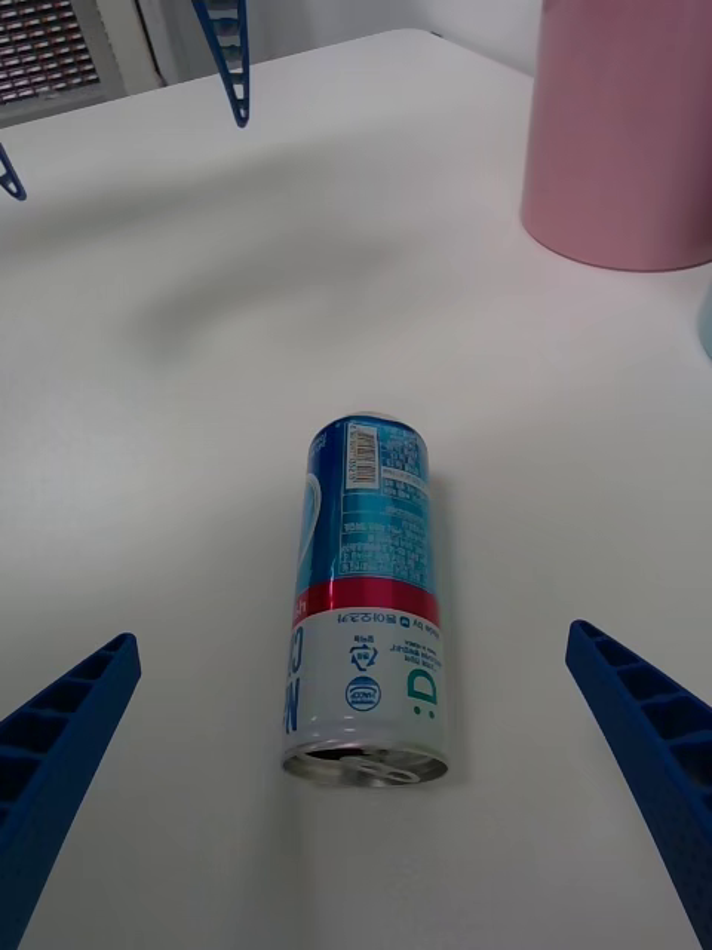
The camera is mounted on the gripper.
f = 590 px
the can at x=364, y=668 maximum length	0.136 metres.
